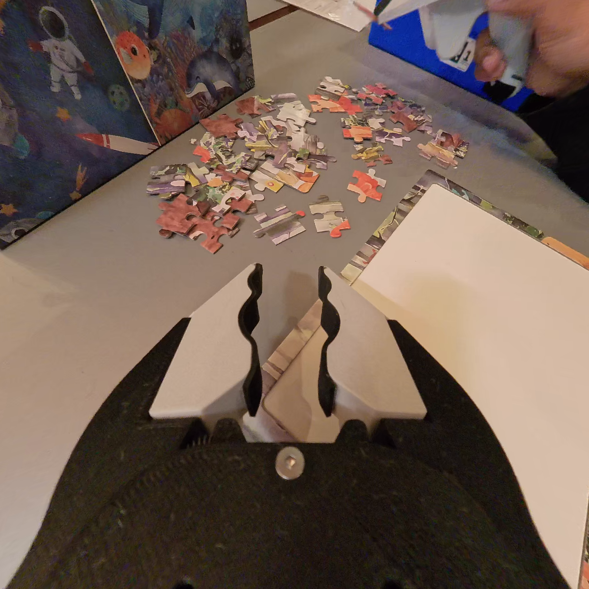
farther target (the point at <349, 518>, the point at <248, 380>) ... the point at <248, 380>
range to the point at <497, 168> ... 280 mm
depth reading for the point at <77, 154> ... 185 mm
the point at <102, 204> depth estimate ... 201 mm
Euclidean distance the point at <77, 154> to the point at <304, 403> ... 243 mm
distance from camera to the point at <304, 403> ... 154 mm
